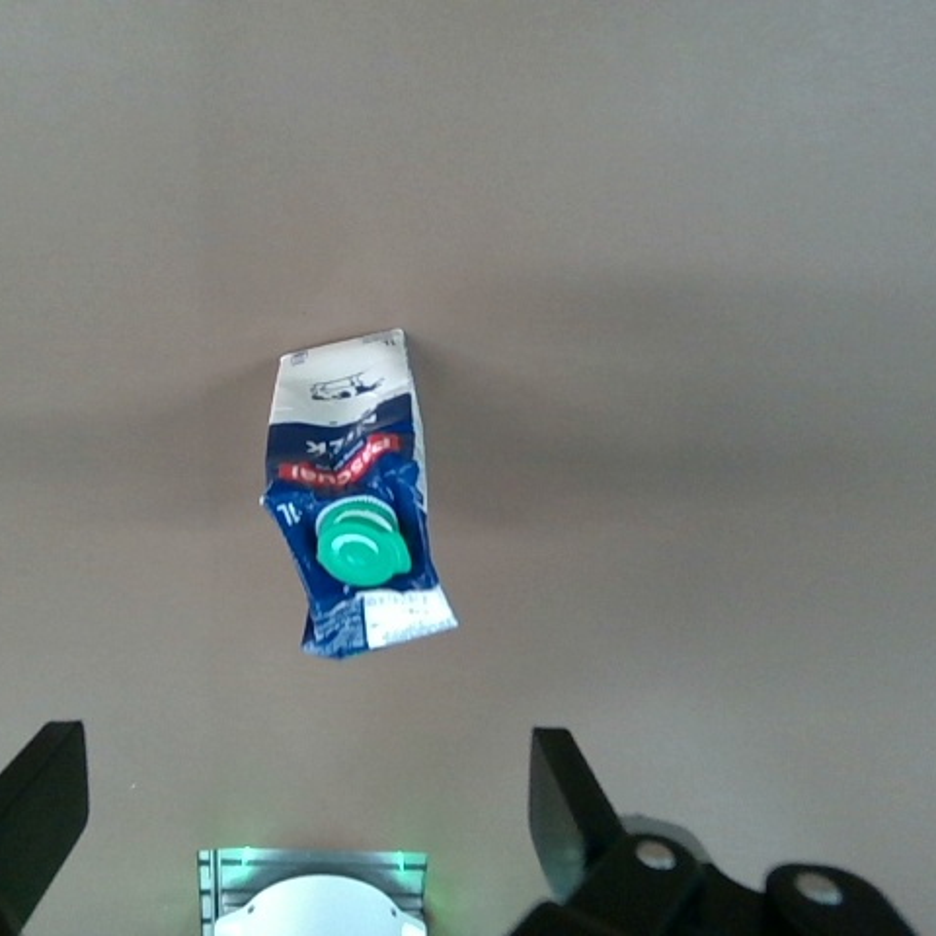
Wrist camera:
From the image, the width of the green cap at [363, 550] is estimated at 3.3 cm.
